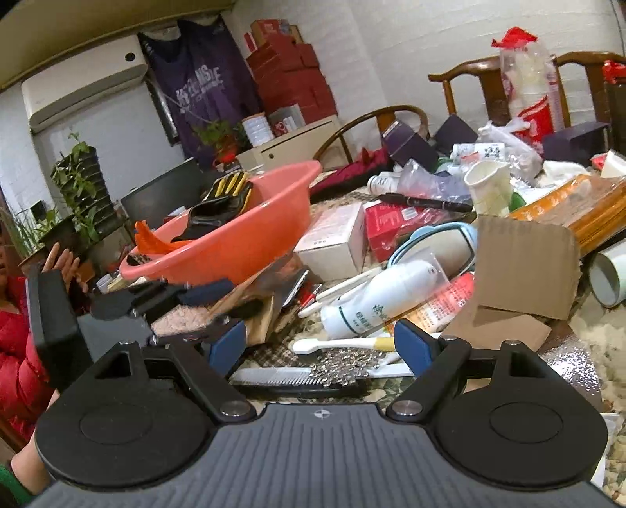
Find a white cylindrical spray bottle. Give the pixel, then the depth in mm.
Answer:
(384, 301), 205 mm

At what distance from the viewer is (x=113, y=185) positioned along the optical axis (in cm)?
143.4

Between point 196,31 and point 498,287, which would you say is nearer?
point 498,287

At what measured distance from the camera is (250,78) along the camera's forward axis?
5.768 feet

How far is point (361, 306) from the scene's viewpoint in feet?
0.692

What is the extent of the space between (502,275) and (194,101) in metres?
2.000

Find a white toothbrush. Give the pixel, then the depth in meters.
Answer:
(337, 344), 0.211 meters

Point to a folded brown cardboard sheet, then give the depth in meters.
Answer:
[524, 270], 0.145 meters

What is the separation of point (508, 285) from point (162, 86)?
2052 millimetres

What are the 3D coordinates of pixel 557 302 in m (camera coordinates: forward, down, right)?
(0.131, 0.029, 0.138)

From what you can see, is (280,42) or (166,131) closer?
(280,42)

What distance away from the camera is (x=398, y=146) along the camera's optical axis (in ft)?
1.376

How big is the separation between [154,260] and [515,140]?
0.528 metres

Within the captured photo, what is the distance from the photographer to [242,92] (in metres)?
1.733

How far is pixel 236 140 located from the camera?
4.989ft

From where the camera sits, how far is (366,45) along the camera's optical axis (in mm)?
1306

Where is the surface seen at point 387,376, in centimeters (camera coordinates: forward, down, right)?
(17.7, 8.0, 4.2)

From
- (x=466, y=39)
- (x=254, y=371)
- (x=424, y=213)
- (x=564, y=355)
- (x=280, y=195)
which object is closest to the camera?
(x=564, y=355)

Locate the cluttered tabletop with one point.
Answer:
[595,344]

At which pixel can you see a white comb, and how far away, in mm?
(274, 377), 211 mm

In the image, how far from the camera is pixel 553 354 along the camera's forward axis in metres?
0.130

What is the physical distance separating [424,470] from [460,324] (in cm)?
15.3
